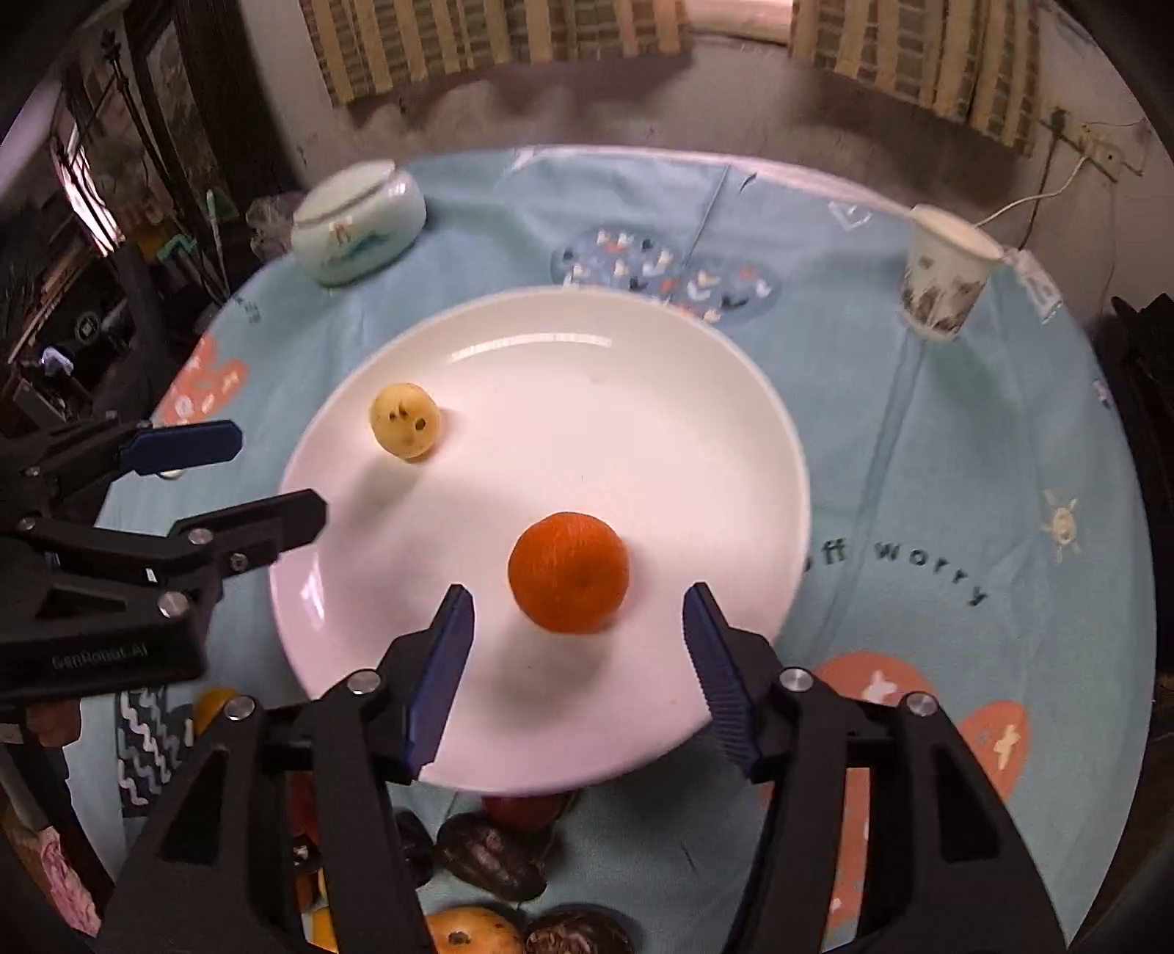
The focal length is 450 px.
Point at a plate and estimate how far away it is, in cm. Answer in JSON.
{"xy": [596, 402], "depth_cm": 23.5}
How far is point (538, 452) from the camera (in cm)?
22.4
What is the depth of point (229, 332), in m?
0.333
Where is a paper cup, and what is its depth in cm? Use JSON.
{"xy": [939, 276], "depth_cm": 20.0}
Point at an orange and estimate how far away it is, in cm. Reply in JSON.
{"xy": [569, 564], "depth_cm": 15.6}
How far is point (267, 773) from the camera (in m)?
0.052
